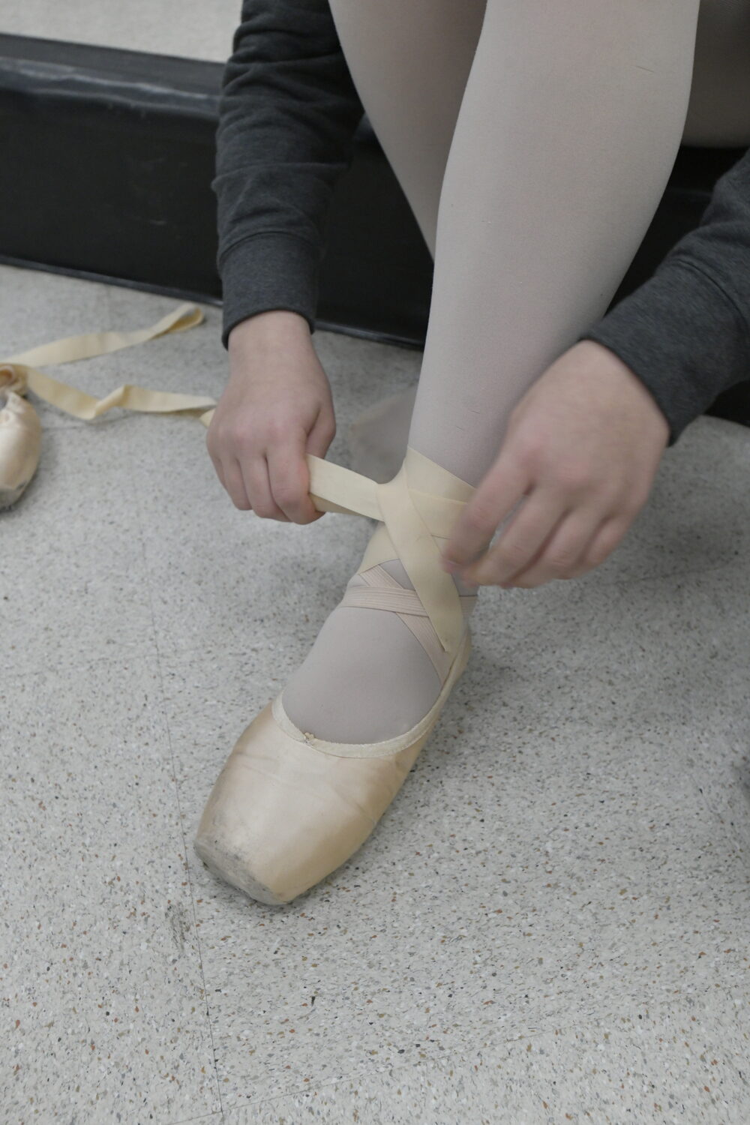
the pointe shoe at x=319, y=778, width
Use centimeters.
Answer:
I'd put it at 7.7 cm.
